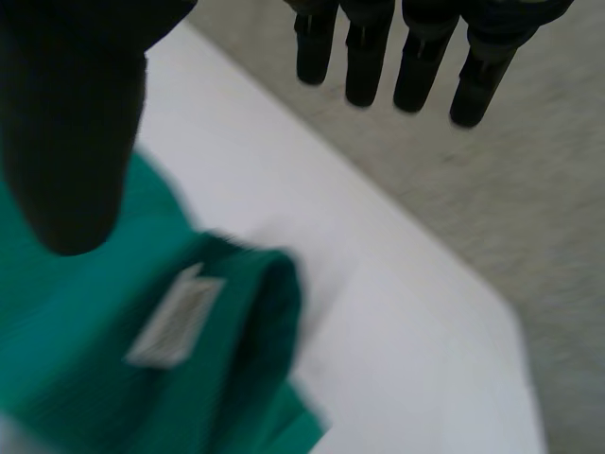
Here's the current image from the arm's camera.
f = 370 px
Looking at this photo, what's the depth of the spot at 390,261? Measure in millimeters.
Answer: I'd estimate 445mm.
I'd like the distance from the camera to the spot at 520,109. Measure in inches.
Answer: 18.9in.
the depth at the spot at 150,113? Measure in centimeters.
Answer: 36.7cm, roughly.
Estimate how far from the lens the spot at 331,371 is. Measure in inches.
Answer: The spot at 331,371 sits about 10.7in away.
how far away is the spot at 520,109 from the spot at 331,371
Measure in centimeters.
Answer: Just about 42.3cm.
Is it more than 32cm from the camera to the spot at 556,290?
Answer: yes
